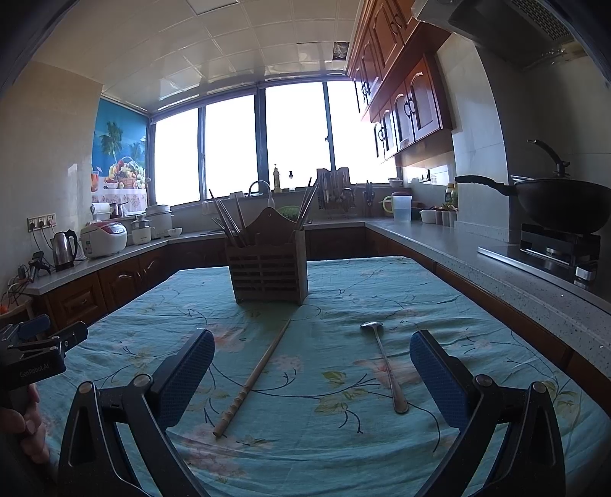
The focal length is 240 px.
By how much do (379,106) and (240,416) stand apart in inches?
75.46

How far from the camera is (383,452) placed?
0.419ft

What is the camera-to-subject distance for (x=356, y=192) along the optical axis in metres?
1.819

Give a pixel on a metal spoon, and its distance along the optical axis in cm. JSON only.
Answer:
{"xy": [384, 363], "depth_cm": 23.7}

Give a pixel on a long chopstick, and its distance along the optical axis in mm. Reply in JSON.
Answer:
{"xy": [254, 377], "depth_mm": 231}

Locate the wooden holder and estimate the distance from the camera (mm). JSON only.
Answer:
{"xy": [267, 273], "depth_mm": 424}

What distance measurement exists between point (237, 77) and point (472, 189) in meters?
2.159

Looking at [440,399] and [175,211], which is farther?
[175,211]

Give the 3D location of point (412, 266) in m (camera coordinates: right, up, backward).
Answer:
(0.270, -0.013, -0.580)

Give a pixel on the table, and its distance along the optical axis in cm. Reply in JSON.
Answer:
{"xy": [477, 306], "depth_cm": 32.3}

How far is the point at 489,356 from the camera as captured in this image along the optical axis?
0.201 m

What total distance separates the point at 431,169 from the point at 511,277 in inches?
54.57

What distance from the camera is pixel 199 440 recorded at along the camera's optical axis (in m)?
0.141

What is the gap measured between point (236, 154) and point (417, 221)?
1.663 meters

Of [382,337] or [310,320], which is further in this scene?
[310,320]

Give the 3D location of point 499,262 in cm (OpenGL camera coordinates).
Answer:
(40.3, -0.1, -38.2)

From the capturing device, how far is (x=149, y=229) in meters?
1.454

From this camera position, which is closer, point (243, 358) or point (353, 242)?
point (243, 358)

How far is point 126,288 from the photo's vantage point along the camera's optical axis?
1016 millimetres

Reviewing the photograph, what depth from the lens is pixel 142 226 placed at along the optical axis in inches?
54.64

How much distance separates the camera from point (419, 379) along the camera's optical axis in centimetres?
20.0
